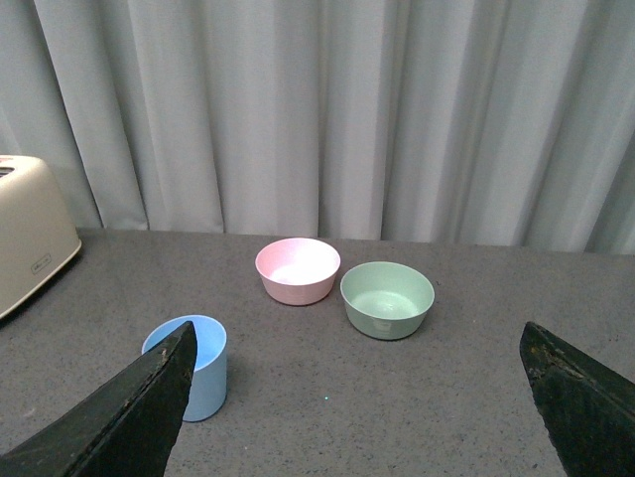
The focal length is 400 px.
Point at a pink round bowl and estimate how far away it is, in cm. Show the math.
Location: (296, 268)
Endpoints: (258, 271), (336, 271)
Apparent size = 336 - 258 = 78 px
Actual size ~ 11.2 cm
Depth = focal length * actual size / apparent size = 400 * 11.2 / 78 = 57.4 cm
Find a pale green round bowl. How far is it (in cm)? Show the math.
Location: (389, 297)
Endpoints: (344, 300), (433, 300)
Apparent size = 433 - 344 = 89 px
Actual size ~ 11.3 cm
Depth = focal length * actual size / apparent size = 400 * 11.3 / 89 = 50.8 cm
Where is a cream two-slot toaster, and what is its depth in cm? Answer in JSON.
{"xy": [41, 240], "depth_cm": 55.2}
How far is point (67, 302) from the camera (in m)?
0.550
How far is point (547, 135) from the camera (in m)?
0.600
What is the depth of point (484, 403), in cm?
41.2
